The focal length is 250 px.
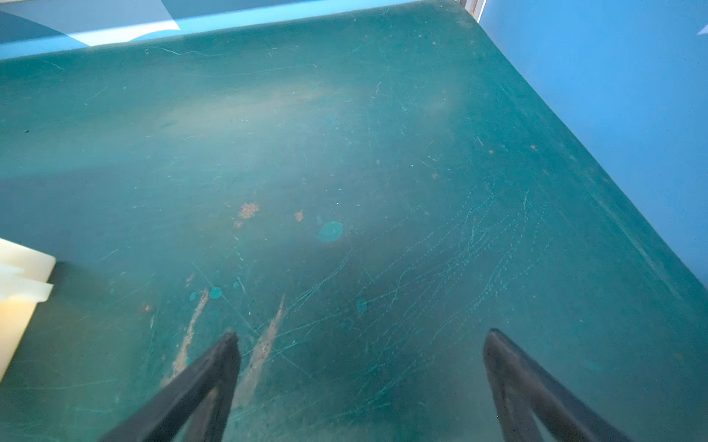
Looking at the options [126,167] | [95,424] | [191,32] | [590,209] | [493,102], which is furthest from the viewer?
[191,32]

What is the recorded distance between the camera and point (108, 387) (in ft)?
0.468

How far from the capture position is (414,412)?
137 millimetres

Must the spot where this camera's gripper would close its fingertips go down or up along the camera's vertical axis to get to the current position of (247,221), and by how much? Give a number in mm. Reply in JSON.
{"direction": "up", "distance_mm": 40}

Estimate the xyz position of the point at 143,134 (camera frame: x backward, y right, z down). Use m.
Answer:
(-0.241, -0.206, -0.065)

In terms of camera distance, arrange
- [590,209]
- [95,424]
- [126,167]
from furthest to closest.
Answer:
1. [126,167]
2. [590,209]
3. [95,424]

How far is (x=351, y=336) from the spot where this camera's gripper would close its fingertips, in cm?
6.6

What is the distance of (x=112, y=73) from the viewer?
291mm

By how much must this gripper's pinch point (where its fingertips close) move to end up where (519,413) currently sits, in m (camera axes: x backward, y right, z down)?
(0.015, 0.053, 0.012)

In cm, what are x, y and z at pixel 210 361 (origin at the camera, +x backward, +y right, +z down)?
(-7.8, -4.6, 4.6)

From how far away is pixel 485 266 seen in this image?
0.176m

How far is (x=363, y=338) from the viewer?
0.506 feet

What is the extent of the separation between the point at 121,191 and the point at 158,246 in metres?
0.068

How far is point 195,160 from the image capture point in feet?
0.736

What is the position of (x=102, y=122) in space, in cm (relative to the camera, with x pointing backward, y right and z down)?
(-24.9, -25.5, -7.9)

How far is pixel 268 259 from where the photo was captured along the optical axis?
0.179 metres

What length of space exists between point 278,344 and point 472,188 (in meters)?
0.183

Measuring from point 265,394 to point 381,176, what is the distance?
163 mm

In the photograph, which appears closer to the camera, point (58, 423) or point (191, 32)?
point (58, 423)

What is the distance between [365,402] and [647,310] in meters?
0.190

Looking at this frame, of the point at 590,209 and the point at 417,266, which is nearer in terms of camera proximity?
the point at 417,266

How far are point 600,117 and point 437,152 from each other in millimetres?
154

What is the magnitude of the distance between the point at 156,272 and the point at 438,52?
1.172 ft

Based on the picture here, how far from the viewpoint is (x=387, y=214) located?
0.197 metres

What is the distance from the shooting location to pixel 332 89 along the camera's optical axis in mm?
273

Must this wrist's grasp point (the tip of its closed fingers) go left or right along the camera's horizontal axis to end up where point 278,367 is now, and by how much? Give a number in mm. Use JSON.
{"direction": "left", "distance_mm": 44}

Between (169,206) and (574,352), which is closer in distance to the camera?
(574,352)
